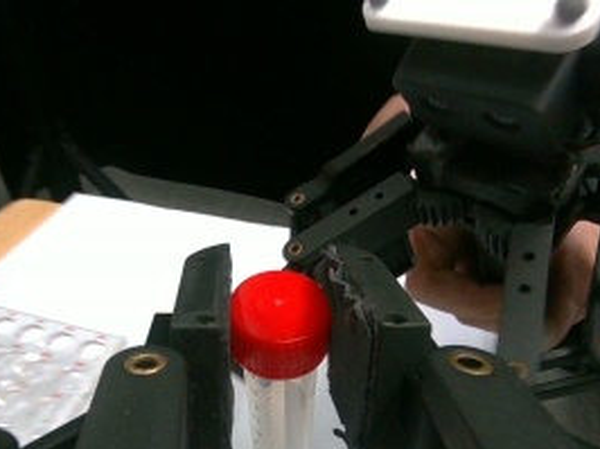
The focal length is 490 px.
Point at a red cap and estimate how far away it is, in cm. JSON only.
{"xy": [280, 303], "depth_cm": 9.3}
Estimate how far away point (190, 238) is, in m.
0.510
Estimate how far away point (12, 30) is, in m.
1.246
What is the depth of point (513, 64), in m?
0.129
